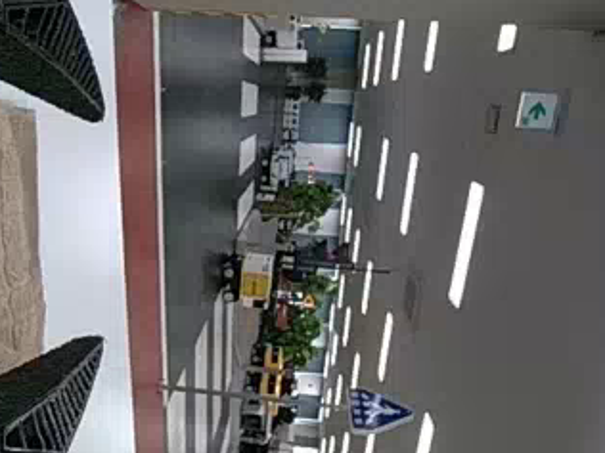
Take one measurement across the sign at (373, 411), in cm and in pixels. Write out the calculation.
Real span ~ 50.3 cm
Endpoints: (349, 411), (412, 411)
Span in the image = 412 - 349 = 63 px
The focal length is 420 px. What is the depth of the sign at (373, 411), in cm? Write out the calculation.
Depth = focal length * real span / span in the image = 420 * 50.3 / 63 = 335.3 cm
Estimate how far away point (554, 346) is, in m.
2.583
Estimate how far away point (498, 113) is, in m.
3.591
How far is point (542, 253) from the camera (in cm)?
278.0
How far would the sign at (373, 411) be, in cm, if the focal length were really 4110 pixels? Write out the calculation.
Depth = focal length * real span / span in the image = 4110 * 50.3 / 63 = 3281.5 cm
